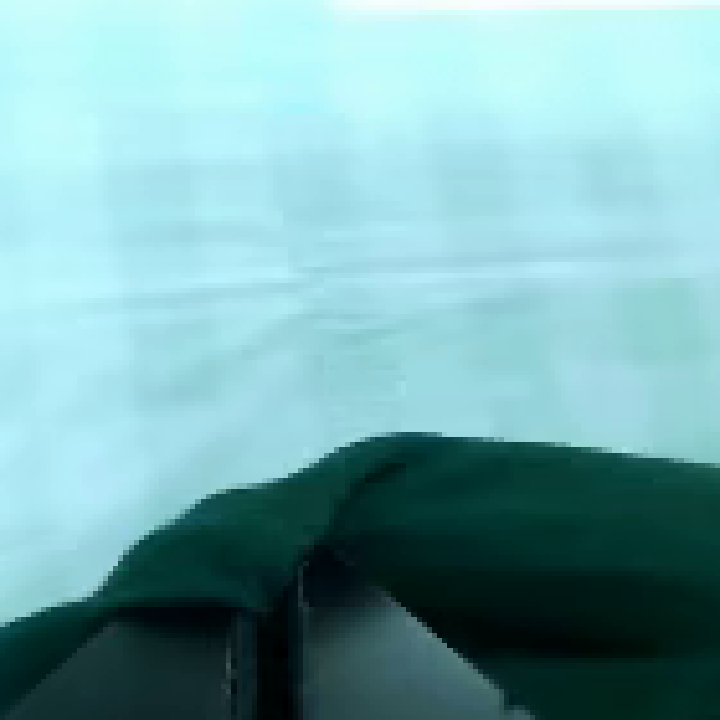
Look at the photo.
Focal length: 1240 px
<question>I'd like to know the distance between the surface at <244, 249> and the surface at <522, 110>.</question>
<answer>6.2 inches</answer>
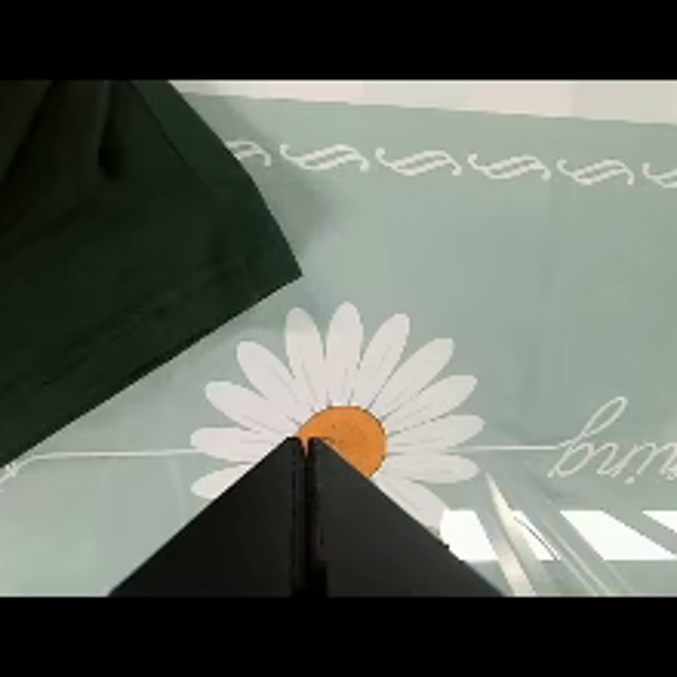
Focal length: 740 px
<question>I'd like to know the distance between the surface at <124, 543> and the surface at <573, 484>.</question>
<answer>7.5 inches</answer>
